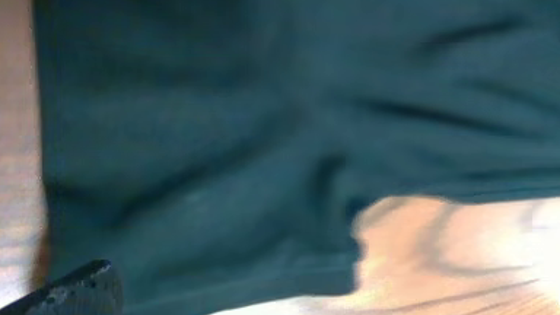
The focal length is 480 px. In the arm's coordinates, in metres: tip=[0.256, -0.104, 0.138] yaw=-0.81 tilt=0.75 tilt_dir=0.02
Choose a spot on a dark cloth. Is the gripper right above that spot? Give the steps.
Dark cloth: pixel (343, 31)
Going straight down, the gripper lands at: (178, 208)
Error right in the image ≈ 0.087 m
Error up in the image ≈ 0.096 m
Image right, in the arm's axes = (cos(yaw), sin(yaw)) = (cos(-0.81), sin(-0.81)) = (0.689, -0.724)
Image up, in the arm's axes = (-sin(yaw), cos(yaw)) = (0.724, 0.689)
Move = error right * image right + error up * image up = 0.087 * (0.689, -0.724) + 0.096 * (0.724, 0.689) = (0.129, 0.003) m
New position = tip + move = (0.256, -0.104) + (0.129, 0.003) = (0.385, -0.101) m
Distance to move = sqrt(0.129^2 + 0.003^2) = 0.129 m
Lined up (within 0.02 m)? 0.129 >= 0.02, so no
